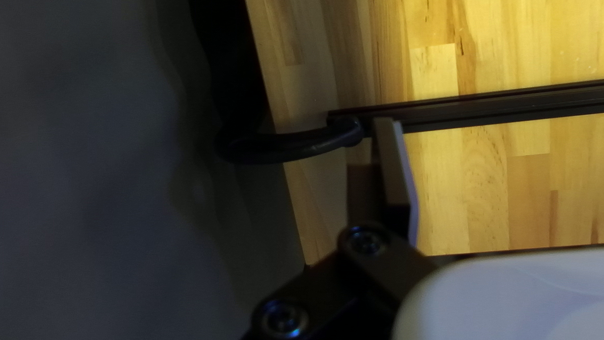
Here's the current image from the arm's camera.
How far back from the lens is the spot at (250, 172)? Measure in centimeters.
60.2 cm.

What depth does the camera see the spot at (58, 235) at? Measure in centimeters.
35.1 cm.

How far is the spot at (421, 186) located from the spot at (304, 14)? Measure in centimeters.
17.5 cm.

